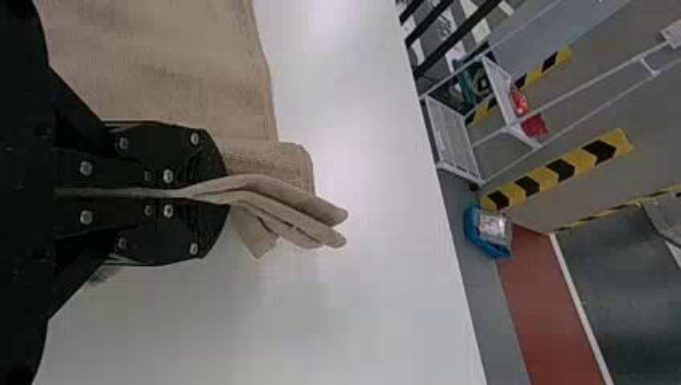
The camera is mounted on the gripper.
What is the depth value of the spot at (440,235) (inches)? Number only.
15.1

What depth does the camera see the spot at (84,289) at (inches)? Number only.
7.1

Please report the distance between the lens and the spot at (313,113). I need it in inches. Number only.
14.1

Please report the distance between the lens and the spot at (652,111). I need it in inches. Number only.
60.7

